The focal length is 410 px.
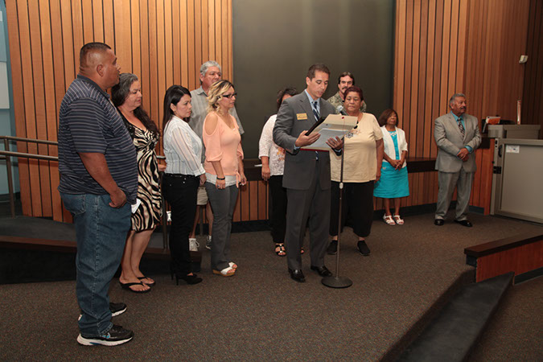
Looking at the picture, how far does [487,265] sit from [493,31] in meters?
4.38

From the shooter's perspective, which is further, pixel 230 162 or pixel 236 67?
pixel 236 67

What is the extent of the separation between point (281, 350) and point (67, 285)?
181 centimetres

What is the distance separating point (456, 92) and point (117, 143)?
5340 millimetres

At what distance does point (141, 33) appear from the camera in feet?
14.7

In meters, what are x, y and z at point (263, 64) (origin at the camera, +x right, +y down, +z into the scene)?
(-0.10, -1.49, 5.20)

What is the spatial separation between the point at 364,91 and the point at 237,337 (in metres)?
4.44

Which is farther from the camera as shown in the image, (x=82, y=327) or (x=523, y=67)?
(x=523, y=67)

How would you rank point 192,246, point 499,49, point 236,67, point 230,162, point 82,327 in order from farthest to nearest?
point 499,49 → point 236,67 → point 192,246 → point 230,162 → point 82,327

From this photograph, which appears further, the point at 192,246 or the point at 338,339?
the point at 192,246

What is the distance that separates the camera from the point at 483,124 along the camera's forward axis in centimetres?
629

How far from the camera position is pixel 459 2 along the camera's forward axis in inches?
230

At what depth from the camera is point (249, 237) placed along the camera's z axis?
4.66 metres

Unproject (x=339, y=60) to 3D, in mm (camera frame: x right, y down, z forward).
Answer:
(944, -1681, 5664)

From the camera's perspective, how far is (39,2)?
4.06m

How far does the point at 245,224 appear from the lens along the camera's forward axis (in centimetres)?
498

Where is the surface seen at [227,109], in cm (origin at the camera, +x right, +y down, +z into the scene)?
(-34, -56, 313)

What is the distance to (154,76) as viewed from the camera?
4578 mm

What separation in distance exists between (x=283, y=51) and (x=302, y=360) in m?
4.11

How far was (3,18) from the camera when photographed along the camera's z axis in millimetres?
4535

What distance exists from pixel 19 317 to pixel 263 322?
1.52 metres

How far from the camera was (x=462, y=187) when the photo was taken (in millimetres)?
5258

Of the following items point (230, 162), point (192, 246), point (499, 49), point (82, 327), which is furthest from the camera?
point (499, 49)
